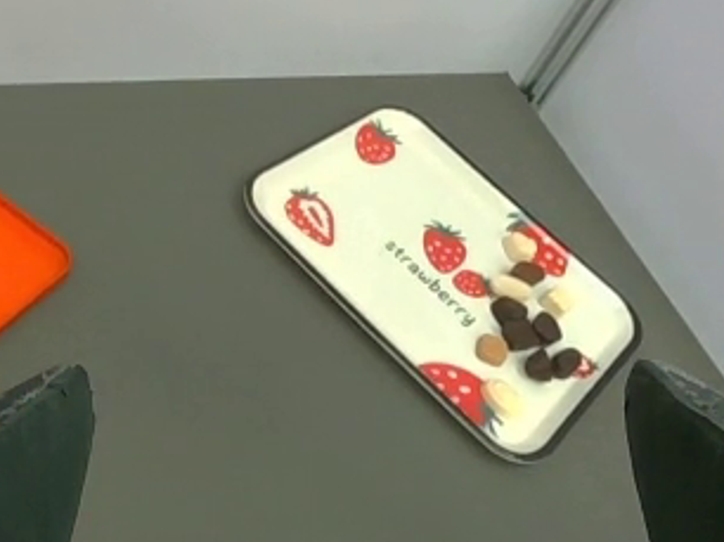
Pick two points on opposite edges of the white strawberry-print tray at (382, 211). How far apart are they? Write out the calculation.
True size ≈ 35.1 cm
Edges: (311, 147), (585, 401)
Apparent size = sqrt((585 - 311)^2 + (401 - 147)^2) = 374 px
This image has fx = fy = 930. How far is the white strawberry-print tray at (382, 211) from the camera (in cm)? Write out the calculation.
Distance from the camera = focal length * true size / apparent size = 930 * 35.1 / 374 = 87.3 cm
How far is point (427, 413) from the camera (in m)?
0.759
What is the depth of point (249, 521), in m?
0.643
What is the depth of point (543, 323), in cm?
85.5
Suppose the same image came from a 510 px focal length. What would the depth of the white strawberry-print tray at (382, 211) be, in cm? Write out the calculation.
Distance from the camera = focal length * true size / apparent size = 510 * 35.1 / 374 = 47.9 cm
